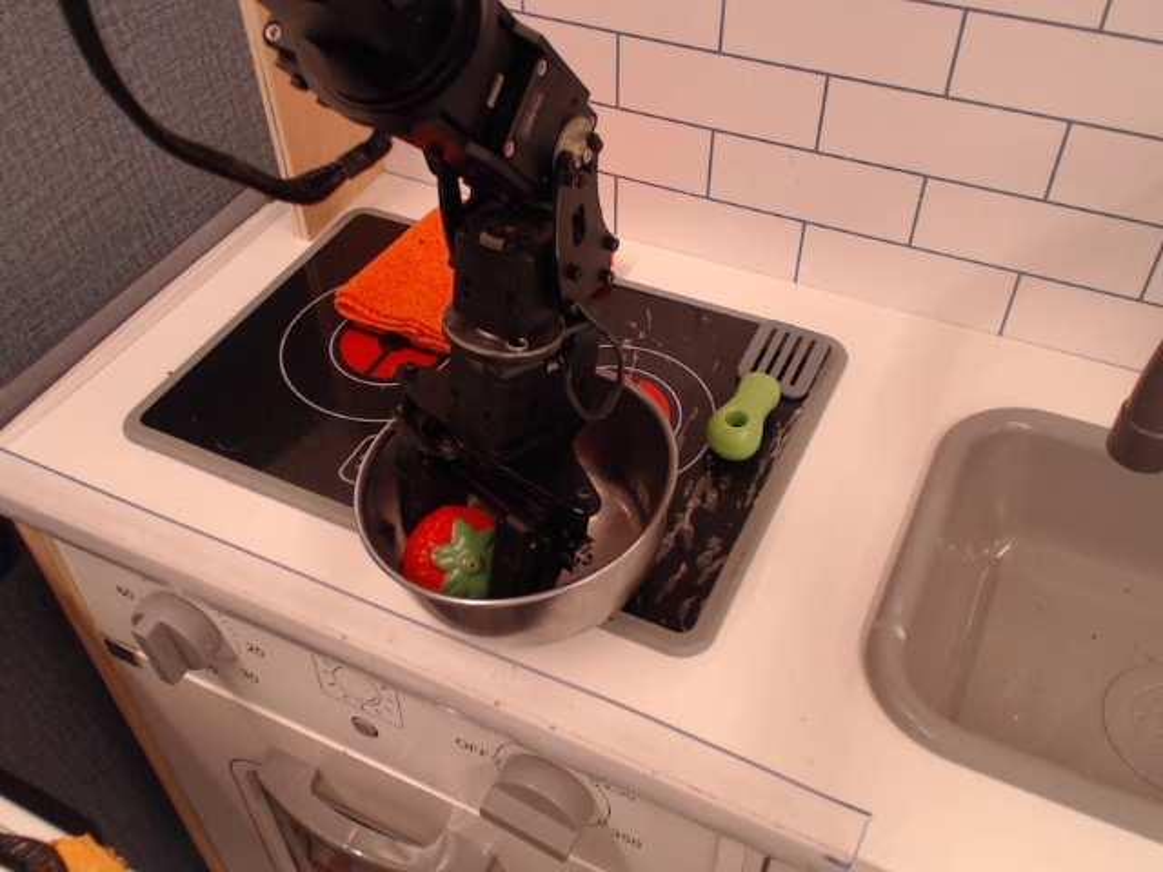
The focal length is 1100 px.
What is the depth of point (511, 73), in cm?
28.4
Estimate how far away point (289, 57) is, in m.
0.268
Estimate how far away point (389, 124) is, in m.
0.248
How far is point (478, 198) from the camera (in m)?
0.357
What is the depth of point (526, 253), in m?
0.330
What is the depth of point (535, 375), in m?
0.366
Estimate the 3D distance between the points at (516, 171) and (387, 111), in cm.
5.5
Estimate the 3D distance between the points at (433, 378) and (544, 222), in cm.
8.9
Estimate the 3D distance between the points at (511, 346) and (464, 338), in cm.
1.5
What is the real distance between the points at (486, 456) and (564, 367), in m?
0.040
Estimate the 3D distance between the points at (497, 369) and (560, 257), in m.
0.045
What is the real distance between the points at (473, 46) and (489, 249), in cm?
10.1
